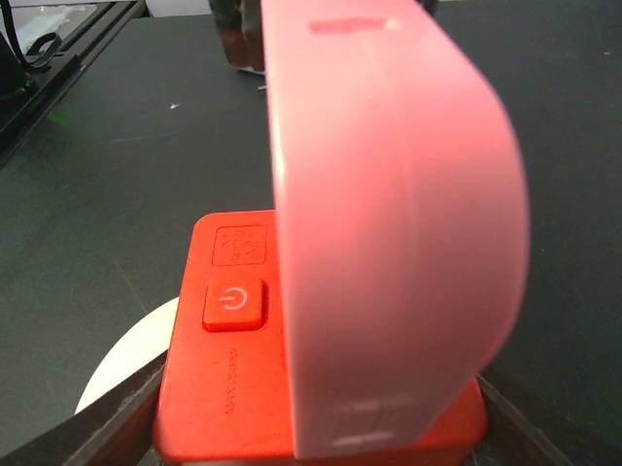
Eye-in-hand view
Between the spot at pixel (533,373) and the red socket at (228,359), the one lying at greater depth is the spot at pixel (533,373).
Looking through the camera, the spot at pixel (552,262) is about 19 centimetres away.
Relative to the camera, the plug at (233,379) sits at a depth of 7 centimetres.
